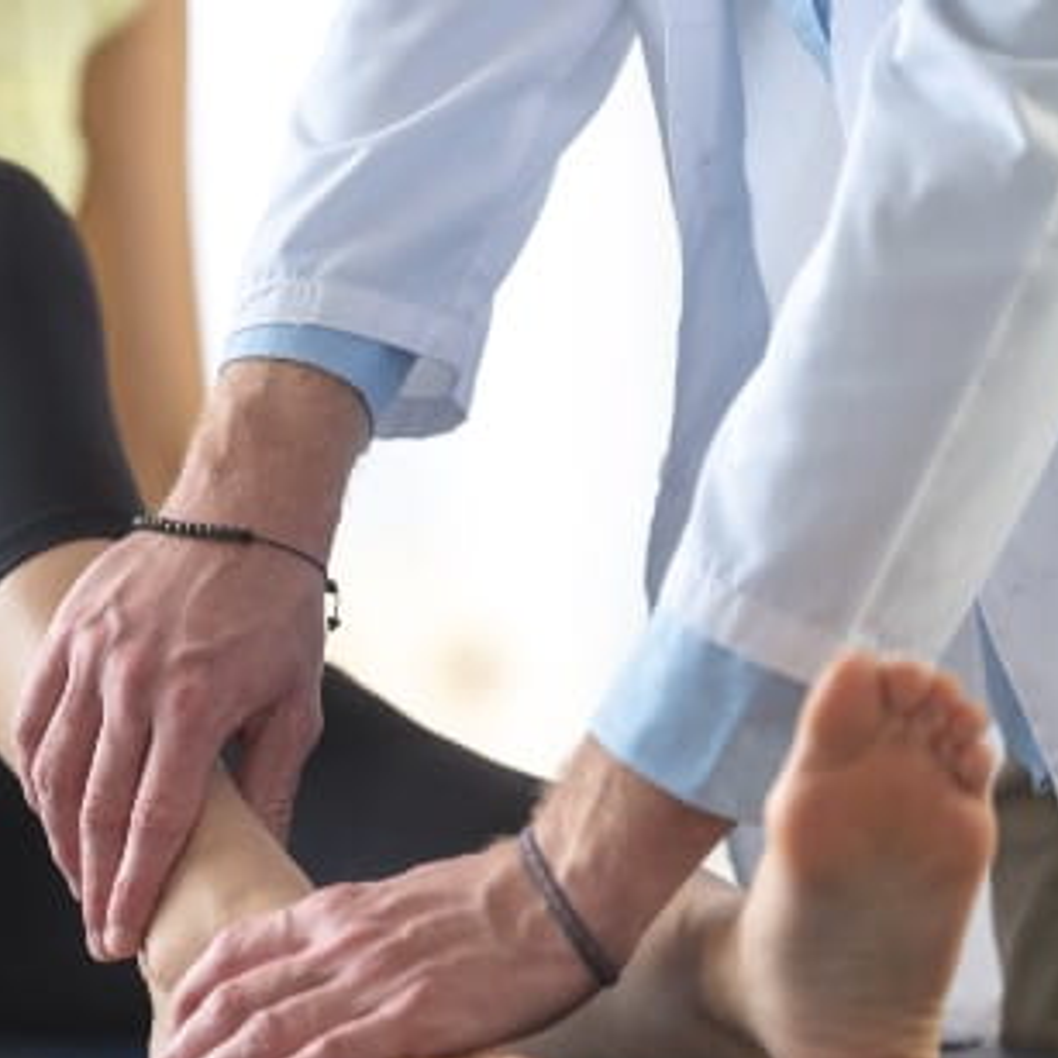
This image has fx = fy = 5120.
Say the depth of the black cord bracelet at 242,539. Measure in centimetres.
Approximately 207.6 centimetres
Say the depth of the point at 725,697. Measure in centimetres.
Approximately 185.2 centimetres
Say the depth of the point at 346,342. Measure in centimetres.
Approximately 215.8 centimetres
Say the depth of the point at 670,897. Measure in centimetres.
Approximately 188.9 centimetres
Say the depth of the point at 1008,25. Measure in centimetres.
Approximately 189.5 centimetres
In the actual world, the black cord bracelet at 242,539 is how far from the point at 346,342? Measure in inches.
Approximately 5.0 inches
